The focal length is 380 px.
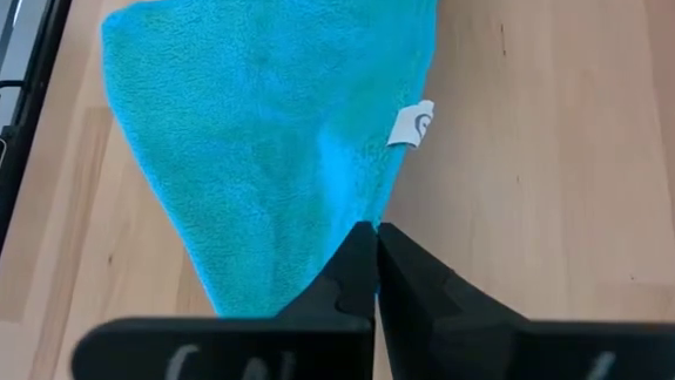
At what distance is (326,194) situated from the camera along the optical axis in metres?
0.23

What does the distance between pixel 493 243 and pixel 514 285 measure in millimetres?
24

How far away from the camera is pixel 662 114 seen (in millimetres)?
201

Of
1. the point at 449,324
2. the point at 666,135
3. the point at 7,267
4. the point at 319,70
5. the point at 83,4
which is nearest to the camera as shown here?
the point at 449,324

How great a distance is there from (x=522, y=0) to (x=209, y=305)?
0.28 metres

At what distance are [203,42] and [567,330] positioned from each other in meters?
0.32

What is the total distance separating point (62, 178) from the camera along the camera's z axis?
31.4 centimetres

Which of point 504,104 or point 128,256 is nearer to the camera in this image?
point 504,104

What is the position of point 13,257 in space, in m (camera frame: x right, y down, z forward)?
(-0.269, 0.056, 0.308)

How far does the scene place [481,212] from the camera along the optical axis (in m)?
0.21

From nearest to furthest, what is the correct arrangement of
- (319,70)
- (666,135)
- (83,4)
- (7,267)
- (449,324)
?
(449,324) < (666,135) < (319,70) < (7,267) < (83,4)

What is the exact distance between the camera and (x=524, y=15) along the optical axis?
0.23 meters

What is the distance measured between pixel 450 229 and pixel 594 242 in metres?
0.07

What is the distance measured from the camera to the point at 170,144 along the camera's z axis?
0.917 ft

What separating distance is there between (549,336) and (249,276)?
218 mm

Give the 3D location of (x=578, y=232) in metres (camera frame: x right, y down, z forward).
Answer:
(0.126, 0.022, 0.199)

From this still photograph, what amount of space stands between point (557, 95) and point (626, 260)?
0.10 metres

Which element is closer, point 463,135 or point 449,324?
point 449,324

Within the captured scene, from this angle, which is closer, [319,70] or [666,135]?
[666,135]

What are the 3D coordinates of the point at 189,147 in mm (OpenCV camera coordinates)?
(-108, -31, 275)

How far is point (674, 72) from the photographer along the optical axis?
20.4 centimetres

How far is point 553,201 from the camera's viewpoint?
8.10 inches

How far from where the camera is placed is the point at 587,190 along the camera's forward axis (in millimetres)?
203
